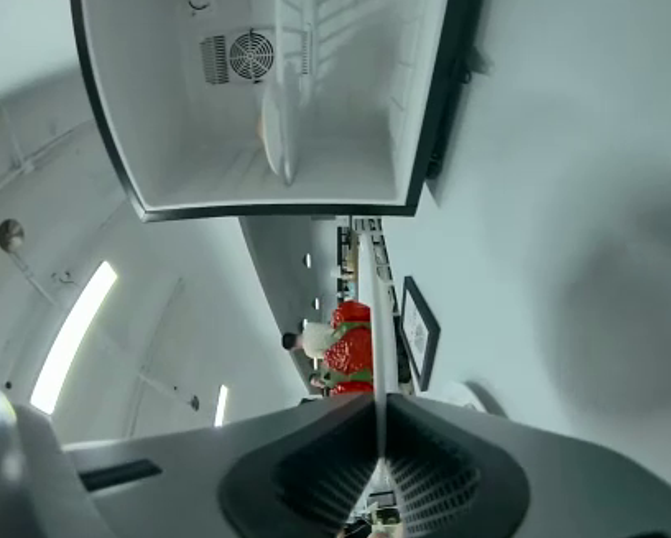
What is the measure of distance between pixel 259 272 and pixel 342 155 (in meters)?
3.395

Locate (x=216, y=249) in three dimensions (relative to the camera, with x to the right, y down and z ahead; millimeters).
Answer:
(-1563, -258, 3215)

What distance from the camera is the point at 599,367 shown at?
8.8cm

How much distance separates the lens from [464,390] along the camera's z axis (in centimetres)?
25.1

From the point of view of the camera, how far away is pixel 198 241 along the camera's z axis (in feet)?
10.193

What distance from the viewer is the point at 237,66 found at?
1.236 ft

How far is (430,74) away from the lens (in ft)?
0.736

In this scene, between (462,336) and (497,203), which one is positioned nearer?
(497,203)

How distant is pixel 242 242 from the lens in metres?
3.148

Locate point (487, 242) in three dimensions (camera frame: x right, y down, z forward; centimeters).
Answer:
(15.4, -2.8, 22.3)

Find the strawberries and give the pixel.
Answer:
(346, 349)

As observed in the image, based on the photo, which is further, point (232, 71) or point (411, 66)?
point (232, 71)

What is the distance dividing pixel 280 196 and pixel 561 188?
1.099 ft

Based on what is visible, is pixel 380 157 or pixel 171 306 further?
pixel 171 306

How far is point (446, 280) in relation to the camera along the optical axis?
33.2 cm

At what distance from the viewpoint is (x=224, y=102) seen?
42.7cm

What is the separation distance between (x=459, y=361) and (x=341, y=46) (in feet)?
1.758

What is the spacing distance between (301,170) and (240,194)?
0.104 metres
